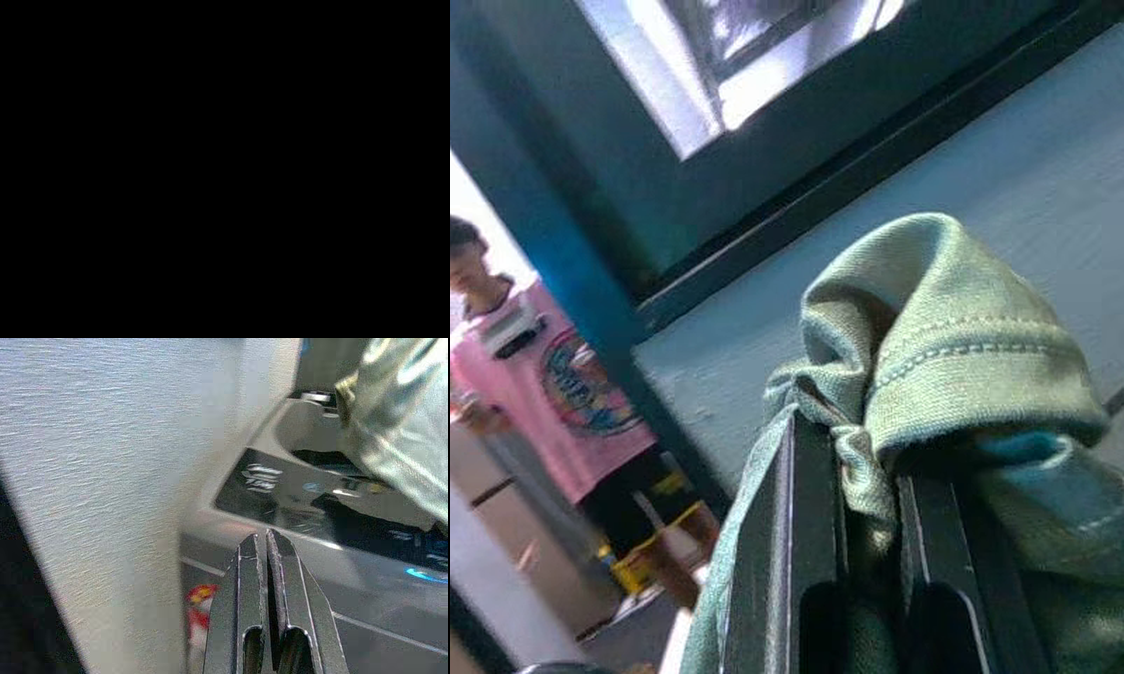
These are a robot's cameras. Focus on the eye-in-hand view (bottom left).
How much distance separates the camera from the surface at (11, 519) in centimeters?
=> About 25.4 centimetres
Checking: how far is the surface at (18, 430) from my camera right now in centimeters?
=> About 23.1 centimetres
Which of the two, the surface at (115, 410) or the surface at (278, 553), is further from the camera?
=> The surface at (115, 410)
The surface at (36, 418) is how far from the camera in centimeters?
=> About 24.2 centimetres
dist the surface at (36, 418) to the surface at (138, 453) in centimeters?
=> About 14.4 centimetres
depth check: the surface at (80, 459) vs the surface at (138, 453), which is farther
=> The surface at (138, 453)
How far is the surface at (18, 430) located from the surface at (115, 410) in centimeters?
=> About 10.9 centimetres
